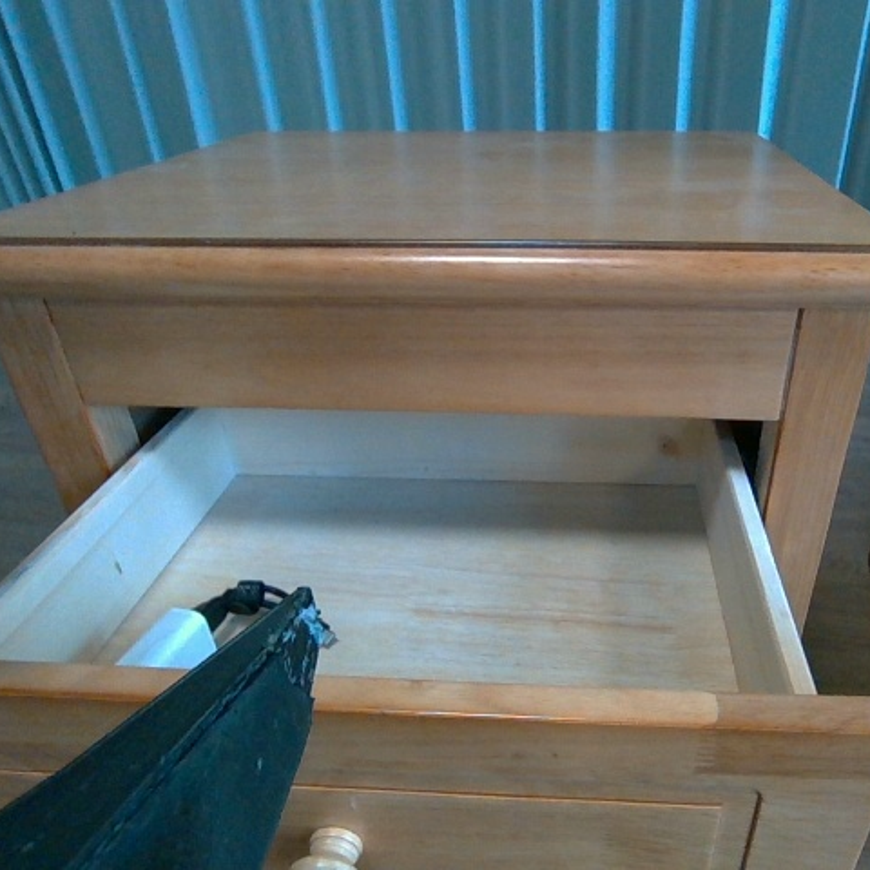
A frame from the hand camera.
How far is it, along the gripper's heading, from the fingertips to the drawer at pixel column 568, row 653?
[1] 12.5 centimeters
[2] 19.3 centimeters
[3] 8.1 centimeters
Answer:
[2]
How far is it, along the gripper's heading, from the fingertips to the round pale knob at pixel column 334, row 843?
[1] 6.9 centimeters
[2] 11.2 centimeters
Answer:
[1]
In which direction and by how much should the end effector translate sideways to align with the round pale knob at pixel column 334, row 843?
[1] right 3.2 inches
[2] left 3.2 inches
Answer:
[2]
